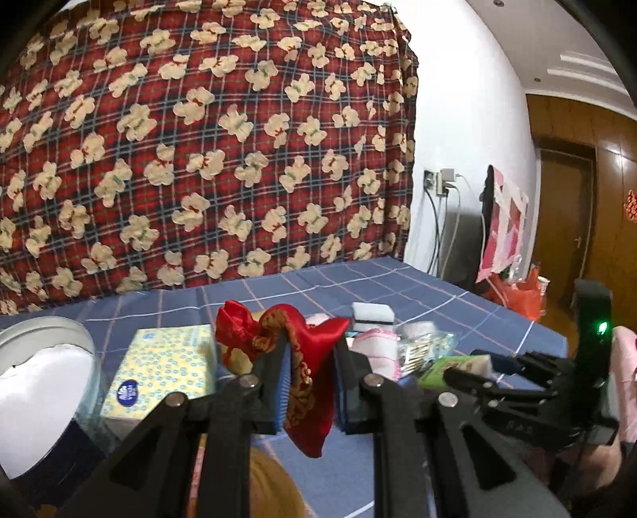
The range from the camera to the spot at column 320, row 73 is 44 cm.
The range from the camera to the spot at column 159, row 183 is 36 cm.
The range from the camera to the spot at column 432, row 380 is 20 cm.
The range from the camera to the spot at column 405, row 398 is 7 cm.
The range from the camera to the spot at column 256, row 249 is 53 cm.
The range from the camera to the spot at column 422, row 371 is 24 cm.
